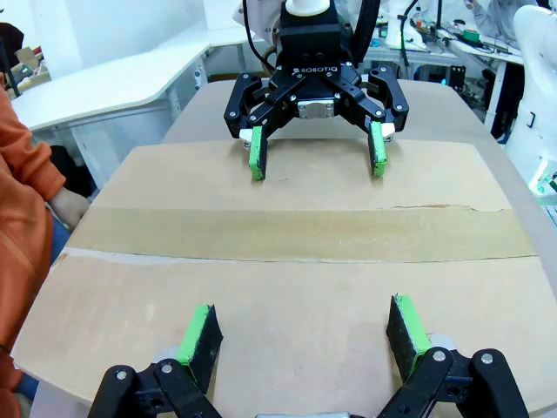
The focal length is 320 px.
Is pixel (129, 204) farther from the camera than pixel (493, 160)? nope
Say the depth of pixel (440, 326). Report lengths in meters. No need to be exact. 0.13 metres
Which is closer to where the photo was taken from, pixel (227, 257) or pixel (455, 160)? pixel (227, 257)
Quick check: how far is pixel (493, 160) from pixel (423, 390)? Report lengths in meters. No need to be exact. 0.47 metres
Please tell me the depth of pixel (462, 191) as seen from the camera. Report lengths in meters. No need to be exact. 0.20 metres
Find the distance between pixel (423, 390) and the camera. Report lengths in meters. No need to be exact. 0.07 metres
